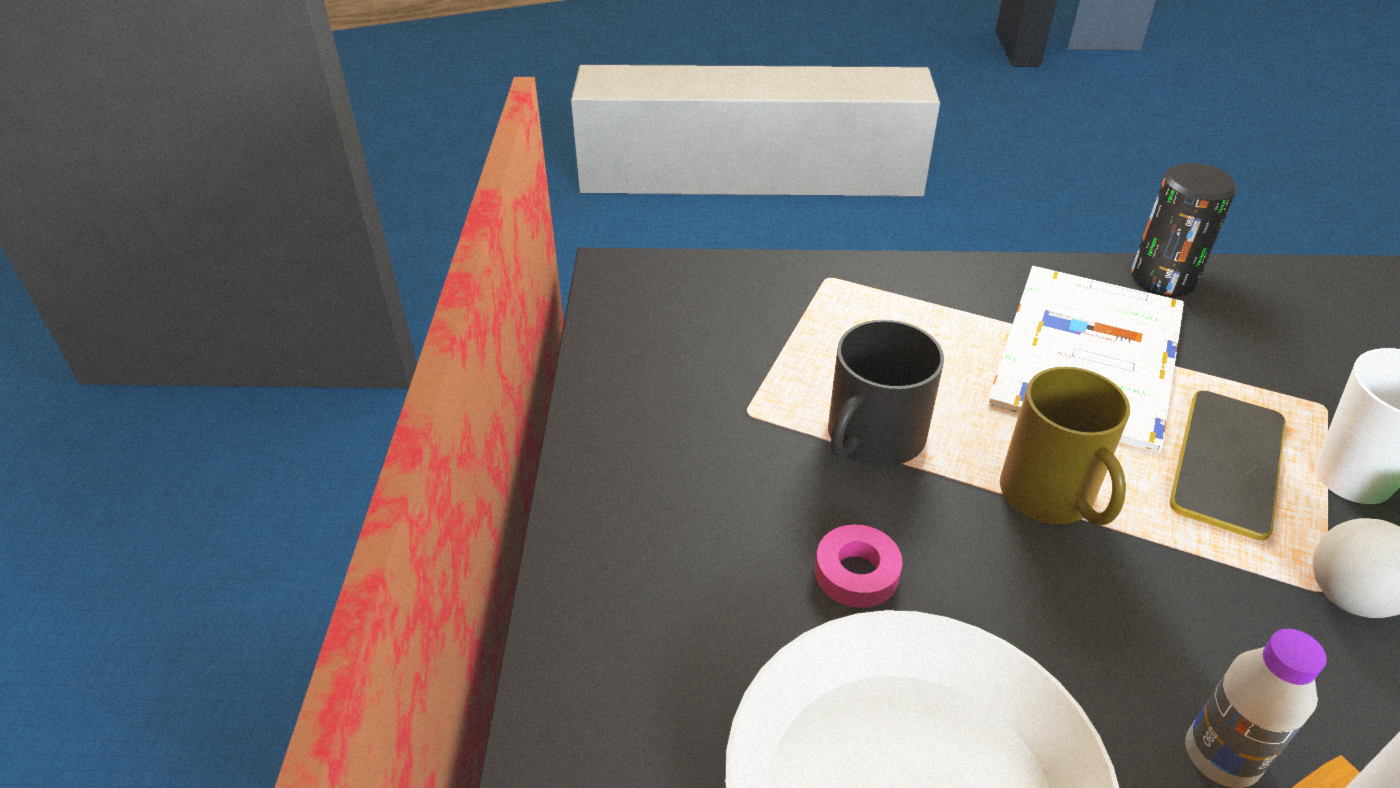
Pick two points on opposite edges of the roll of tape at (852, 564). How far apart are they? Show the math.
Physical size ≈ 6.4 cm
Opposite edges: (816, 557), (899, 574)
Apparent size = √((899 − 816)² + (574 − 557)²) = 85 px
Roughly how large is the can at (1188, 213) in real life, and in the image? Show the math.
Physical size ≈ 13.3 cm
Opposite edges: (1158, 294), (1207, 165)
Apparent size = √((1207 − 1158)² + (294 − 165)²) = 138 px
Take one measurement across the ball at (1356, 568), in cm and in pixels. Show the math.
Physical size ≈ 6.8 cm
Opposite edges: (1356, 519), (1356, 614)
Apparent size = 614 − 519 = 95 px
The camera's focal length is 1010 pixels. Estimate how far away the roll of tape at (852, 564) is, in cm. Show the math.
Depth = focal length × physical size ÷ apparent size = 1010 × 6.4 ÷ 85 = 76.0 cm
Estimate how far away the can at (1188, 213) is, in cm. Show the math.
Depth = focal length × physical size ÷ apparent size = 1010 × 13.3 ÷ 138 = 97.3 cm
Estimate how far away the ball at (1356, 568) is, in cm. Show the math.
Depth = focal length × physical size ÷ apparent size = 1010 × 6.8 ÷ 95 = 72.3 cm
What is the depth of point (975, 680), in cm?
70.0
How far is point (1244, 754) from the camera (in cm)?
63.3
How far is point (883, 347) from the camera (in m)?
0.886
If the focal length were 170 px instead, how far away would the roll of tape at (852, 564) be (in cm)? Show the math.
Depth = focal length × physical size ÷ apparent size = 170 × 6.4 ÷ 85 = 12.8 cm
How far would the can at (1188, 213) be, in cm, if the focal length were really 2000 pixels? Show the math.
Depth = focal length × physical size ÷ apparent size = 2000 × 13.3 ÷ 138 = 192.8 cm
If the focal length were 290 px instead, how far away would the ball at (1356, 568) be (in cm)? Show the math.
Depth = focal length × physical size ÷ apparent size = 290 × 6.8 ÷ 95 = 20.8 cm
